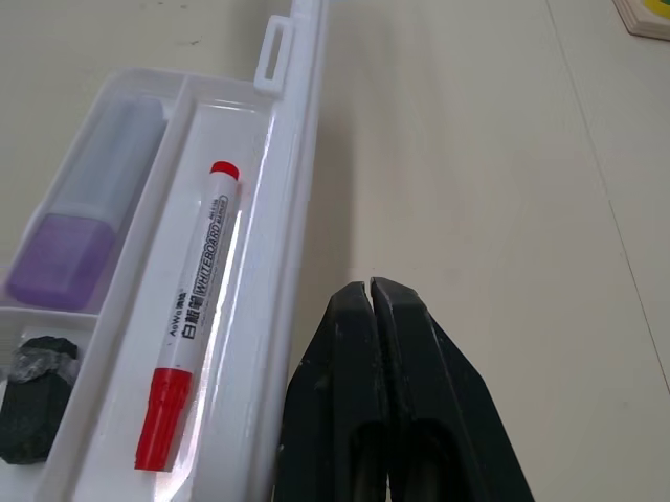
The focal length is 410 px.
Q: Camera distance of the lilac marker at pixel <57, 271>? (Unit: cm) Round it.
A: I'd estimate 15 cm.
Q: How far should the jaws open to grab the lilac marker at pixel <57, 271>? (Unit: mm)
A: Looks like 30 mm.
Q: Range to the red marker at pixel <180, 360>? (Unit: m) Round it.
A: Approximately 0.15 m.
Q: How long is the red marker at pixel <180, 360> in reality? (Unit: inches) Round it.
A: close to 5 in
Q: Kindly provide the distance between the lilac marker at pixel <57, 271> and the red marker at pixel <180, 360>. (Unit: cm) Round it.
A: It comes to 6 cm.
